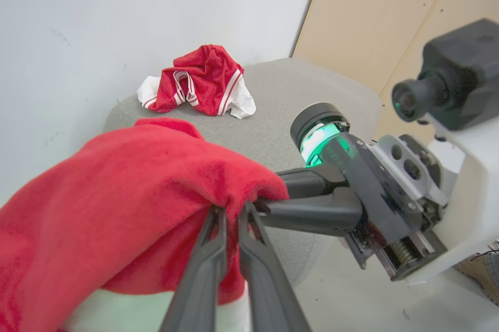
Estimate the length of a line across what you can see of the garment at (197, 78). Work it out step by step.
Physical span: about 13.1 cm
Opposite edges: (195, 109), (200, 46)
Apparent span = sqrt((200 - 195)^2 + (109 - 46)^2) = 63 px
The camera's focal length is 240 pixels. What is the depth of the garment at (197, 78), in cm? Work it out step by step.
Distance from the camera = focal length * physical span / apparent span = 240 * 13.1 / 63 = 49.9 cm
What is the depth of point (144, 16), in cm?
62.2
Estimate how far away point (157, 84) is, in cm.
54.9
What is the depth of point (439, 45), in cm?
9.0
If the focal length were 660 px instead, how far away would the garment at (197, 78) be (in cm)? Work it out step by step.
Distance from the camera = focal length * physical span / apparent span = 660 * 13.1 / 63 = 137.2 cm
